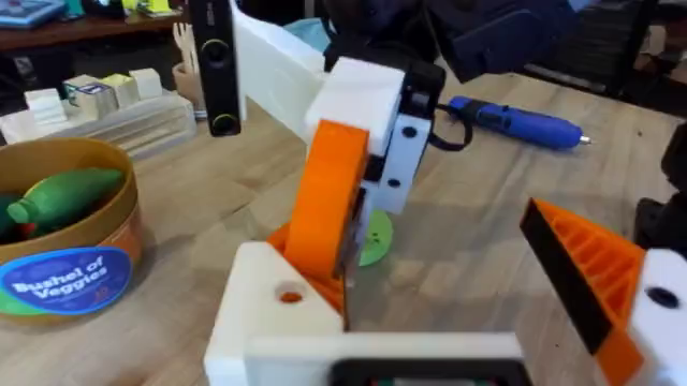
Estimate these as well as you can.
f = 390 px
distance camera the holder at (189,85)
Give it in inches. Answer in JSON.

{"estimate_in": 22.1}

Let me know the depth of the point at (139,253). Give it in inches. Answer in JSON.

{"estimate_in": 13.3}

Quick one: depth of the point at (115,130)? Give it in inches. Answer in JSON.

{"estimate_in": 18.9}

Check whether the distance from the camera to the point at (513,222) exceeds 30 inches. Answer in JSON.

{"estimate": false}

